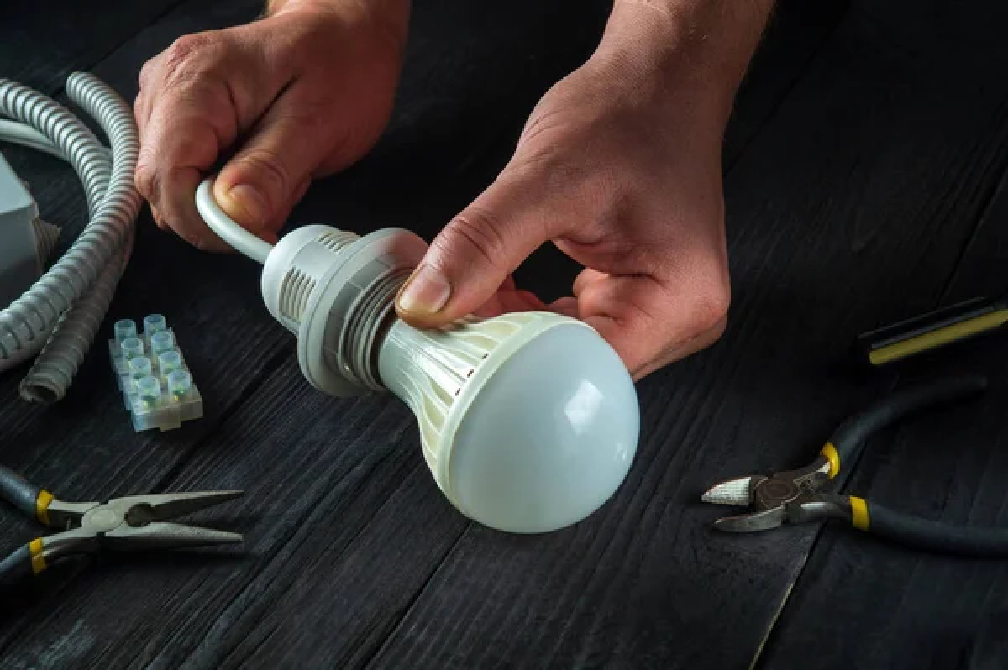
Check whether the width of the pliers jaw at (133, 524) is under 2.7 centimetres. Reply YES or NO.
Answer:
YES
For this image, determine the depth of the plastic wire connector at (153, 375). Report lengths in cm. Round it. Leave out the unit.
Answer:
68
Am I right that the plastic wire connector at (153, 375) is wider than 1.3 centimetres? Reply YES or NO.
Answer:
YES
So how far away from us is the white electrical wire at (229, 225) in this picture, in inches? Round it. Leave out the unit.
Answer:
26
